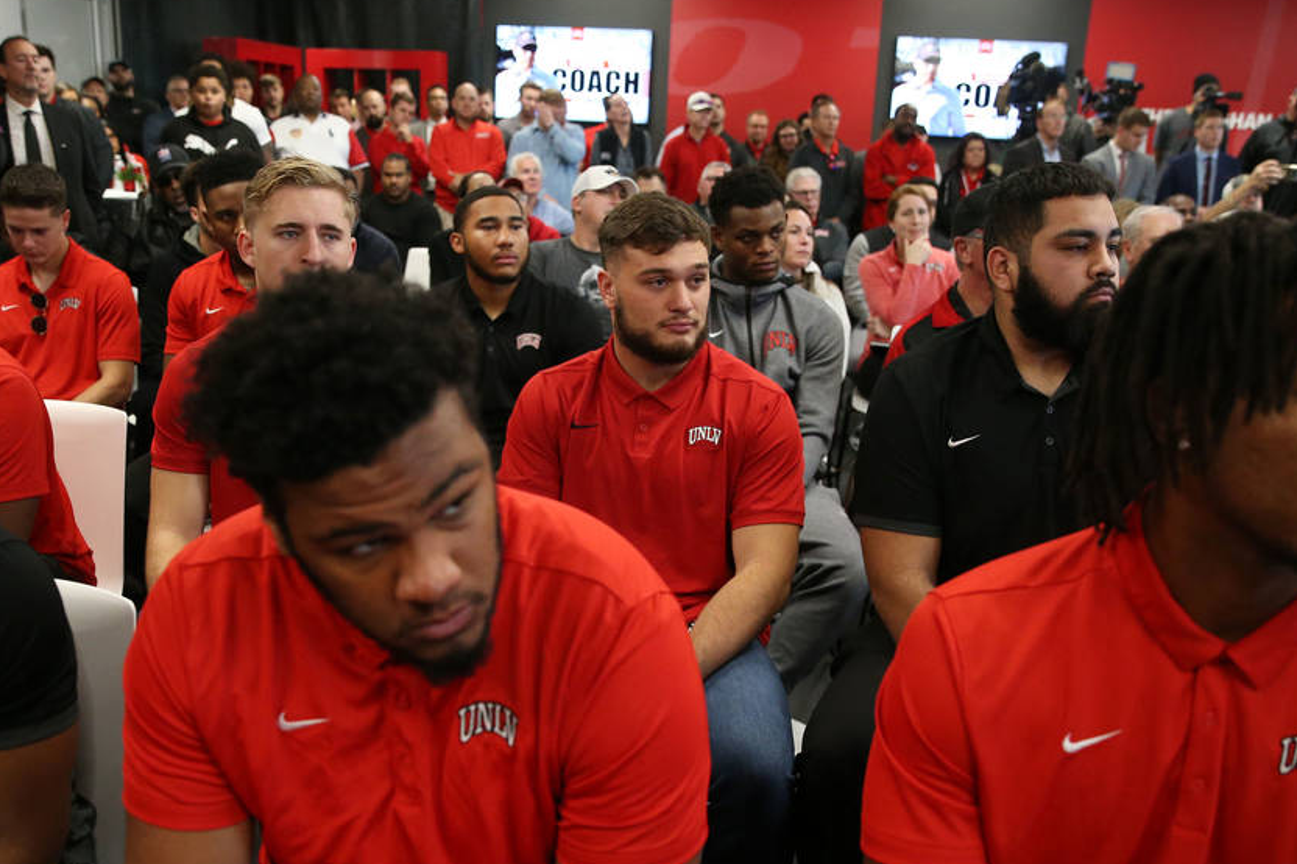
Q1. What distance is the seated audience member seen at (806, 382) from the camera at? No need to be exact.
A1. Approximately 285 centimetres

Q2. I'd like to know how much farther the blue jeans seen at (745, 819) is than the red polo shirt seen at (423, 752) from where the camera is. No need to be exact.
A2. Approximately 47 centimetres

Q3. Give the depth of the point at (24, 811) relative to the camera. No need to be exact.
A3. Approximately 146 centimetres

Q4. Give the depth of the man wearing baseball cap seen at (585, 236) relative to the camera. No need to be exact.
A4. Approximately 398 centimetres

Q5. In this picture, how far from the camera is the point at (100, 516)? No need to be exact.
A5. Approximately 234 centimetres

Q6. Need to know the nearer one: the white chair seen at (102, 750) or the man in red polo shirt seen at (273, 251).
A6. The white chair

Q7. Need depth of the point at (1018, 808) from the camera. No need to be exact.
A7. Approximately 126 centimetres

